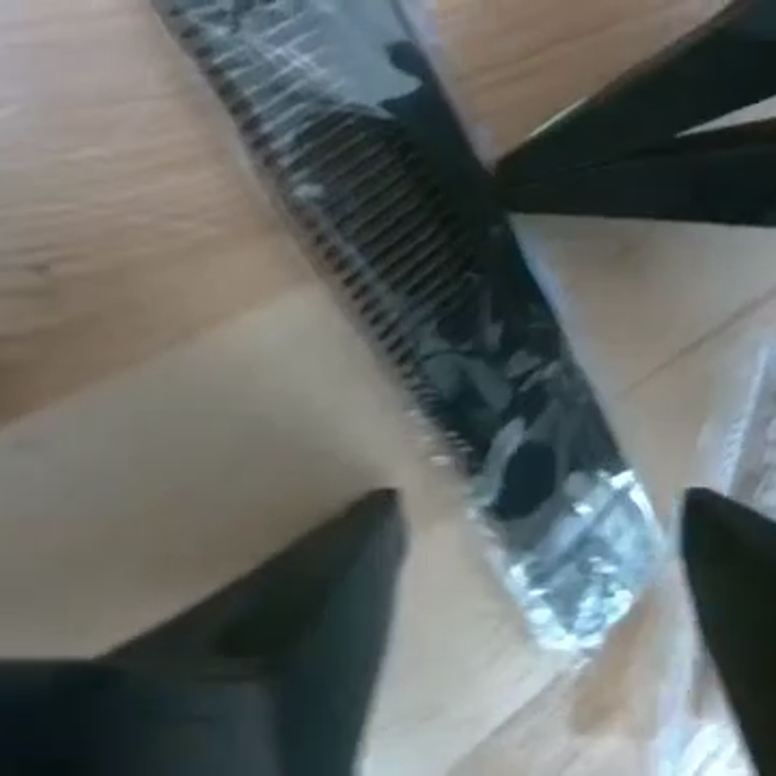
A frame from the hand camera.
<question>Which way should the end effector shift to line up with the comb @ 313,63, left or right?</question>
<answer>Left</answer>
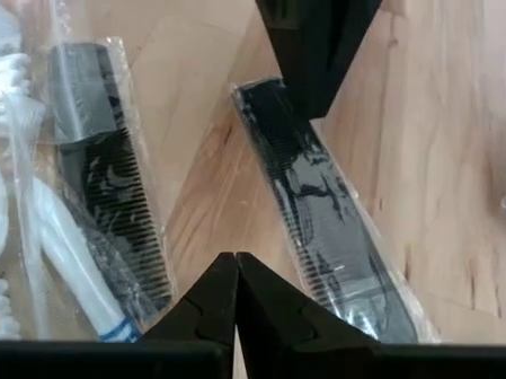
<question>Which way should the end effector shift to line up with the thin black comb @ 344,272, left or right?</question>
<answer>Right</answer>
